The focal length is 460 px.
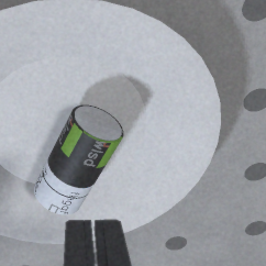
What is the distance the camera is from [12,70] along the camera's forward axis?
0.20 metres

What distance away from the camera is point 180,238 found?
0.30 m

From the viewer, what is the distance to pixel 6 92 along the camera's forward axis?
8.14 inches

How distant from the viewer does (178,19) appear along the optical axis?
203 mm

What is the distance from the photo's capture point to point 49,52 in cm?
19.5

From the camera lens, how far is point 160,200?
25.0cm

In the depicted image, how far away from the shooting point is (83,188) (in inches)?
8.54
